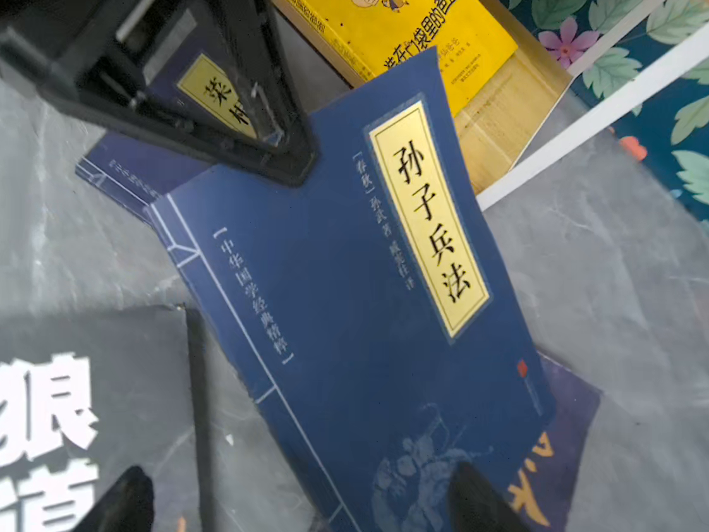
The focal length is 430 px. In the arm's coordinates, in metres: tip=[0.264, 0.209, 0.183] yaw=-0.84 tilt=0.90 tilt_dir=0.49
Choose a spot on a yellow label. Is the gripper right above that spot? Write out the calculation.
Yellow label: pixel (430, 220)
Going straight down, the gripper lands at: (206, 453)
Offset right in the image ≈ 0.075 m
Offset up in the image ≈ 0.088 m
Image right, in the arm's axes = (cos(yaw), sin(yaw)) = (cos(-0.84), sin(-0.84)) = (0.667, -0.745)
Image up, in the arm's axes = (-sin(yaw), cos(yaw)) = (0.745, 0.667)
Move = offset right × image right + offset up × image up = 0.075 × (0.667, -0.745) + 0.088 × (0.745, 0.667) = (0.116, 0.003) m
Target = tip + move = (0.264, 0.209) + (0.116, 0.003) = (0.380, 0.212) m
Length of the move = √(0.116² + 0.003²) = 0.116 m
Lined up (within 0.02 m)? 0.116 ≥ 0.02, so no
